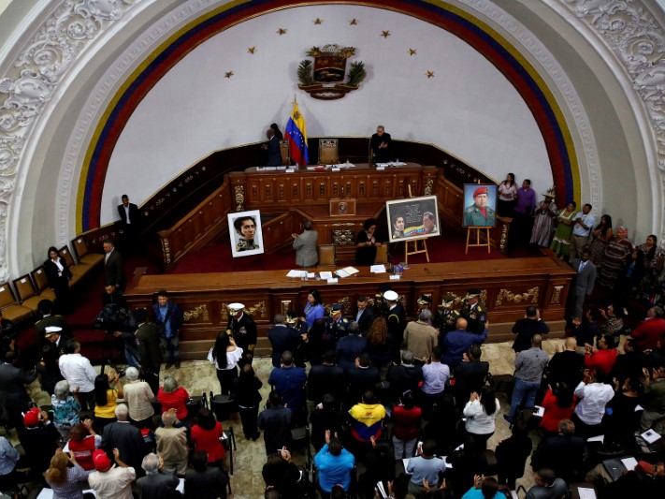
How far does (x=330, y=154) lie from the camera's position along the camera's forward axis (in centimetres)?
1315

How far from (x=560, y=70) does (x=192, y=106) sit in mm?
7534

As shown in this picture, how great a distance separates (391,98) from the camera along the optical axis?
518 inches

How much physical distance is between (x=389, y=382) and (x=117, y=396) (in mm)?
3242

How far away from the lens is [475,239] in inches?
479

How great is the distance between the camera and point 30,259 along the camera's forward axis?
9.55m

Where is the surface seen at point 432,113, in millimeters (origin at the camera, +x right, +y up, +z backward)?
(2340, 3173, -13112)

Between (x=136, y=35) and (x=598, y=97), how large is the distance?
840cm

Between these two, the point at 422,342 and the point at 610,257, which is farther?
the point at 610,257

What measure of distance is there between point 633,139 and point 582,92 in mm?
1337

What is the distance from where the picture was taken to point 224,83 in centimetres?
1215

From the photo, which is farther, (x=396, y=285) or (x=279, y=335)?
(x=396, y=285)

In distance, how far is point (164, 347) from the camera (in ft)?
28.2

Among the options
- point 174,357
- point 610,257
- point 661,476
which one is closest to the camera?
point 661,476

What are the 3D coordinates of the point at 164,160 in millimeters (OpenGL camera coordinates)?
(-3698, 1951, -12261)

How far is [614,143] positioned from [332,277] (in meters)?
6.14

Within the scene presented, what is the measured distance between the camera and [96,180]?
37.0 ft

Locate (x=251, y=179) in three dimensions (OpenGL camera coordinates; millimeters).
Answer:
(-1759, 1515, -12073)

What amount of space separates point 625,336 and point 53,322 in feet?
29.7

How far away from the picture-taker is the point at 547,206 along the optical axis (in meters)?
11.8

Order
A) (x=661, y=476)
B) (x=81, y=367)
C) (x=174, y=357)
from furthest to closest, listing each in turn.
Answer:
1. (x=174, y=357)
2. (x=81, y=367)
3. (x=661, y=476)

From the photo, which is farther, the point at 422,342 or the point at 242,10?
the point at 242,10

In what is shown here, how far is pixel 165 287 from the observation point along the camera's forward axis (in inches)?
339
